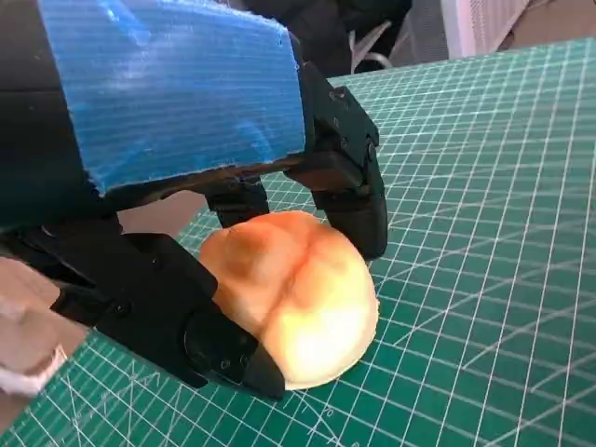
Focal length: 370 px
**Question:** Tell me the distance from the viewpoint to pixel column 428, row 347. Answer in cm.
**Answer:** 13.2cm

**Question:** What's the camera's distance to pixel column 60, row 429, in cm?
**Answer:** 17.3cm

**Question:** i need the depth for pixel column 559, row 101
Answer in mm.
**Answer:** 197mm

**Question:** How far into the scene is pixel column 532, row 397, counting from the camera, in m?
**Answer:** 0.109m

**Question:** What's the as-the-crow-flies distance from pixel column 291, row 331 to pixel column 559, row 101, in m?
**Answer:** 0.196m

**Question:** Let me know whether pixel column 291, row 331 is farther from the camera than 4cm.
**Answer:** Yes

